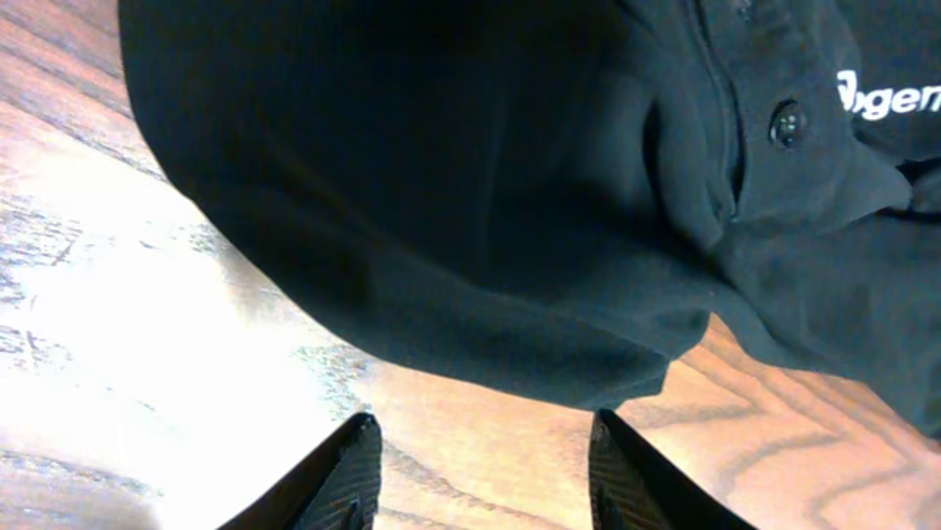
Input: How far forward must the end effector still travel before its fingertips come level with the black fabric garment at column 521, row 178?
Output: 6.3 cm
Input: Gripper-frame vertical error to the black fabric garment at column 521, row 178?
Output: 3.4 cm up
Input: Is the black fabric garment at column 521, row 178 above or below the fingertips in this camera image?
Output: Above
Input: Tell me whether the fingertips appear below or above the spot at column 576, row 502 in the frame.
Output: Above
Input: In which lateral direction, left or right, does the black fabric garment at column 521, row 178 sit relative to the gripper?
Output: Right
